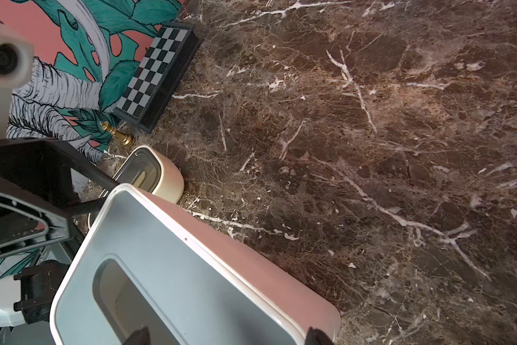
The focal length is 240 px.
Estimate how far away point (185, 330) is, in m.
0.128
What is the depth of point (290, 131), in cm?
39.7
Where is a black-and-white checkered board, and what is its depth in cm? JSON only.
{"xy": [132, 102], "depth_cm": 58.3}
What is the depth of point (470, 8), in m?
0.318
